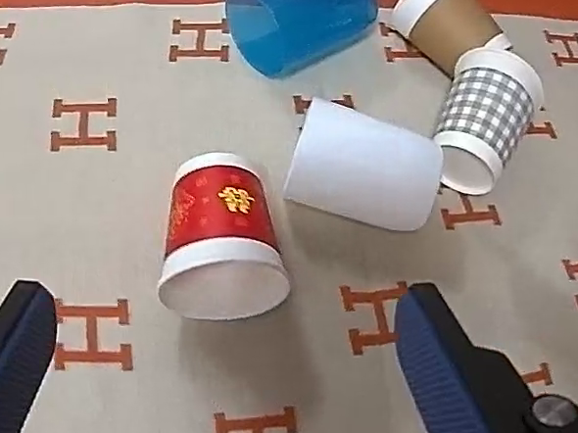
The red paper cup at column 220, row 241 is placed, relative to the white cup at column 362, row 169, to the left in this shot.
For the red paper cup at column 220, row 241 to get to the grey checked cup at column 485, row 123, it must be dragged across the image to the right.
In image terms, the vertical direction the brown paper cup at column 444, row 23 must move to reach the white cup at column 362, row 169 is down.
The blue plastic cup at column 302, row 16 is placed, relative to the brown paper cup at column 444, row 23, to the left in this shot.
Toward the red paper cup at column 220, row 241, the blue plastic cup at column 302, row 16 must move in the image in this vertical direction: down.
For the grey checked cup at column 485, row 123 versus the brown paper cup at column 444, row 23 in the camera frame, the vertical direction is down.
